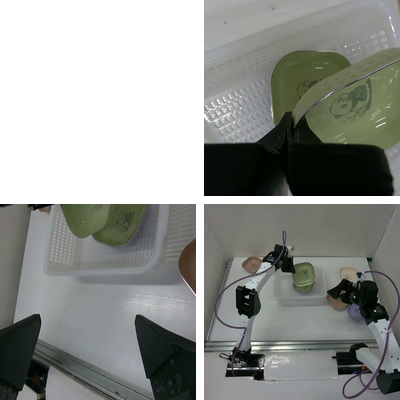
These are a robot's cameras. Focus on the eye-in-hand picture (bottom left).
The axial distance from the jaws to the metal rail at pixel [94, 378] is 41 millimetres.
